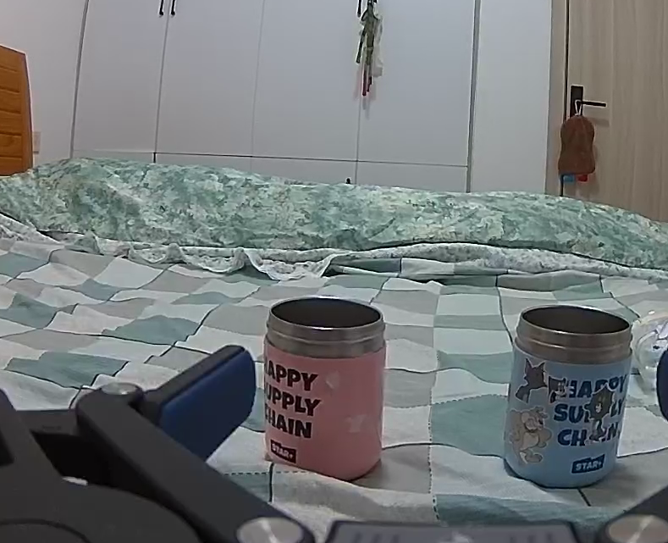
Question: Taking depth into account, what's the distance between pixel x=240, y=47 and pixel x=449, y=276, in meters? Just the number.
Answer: 1.671

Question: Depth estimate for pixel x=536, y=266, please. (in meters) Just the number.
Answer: 1.119

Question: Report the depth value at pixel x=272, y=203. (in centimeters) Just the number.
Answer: 136.8

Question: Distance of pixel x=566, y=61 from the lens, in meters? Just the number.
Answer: 2.226

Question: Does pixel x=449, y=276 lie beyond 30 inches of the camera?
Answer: yes

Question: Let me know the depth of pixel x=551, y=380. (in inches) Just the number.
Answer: 14.5

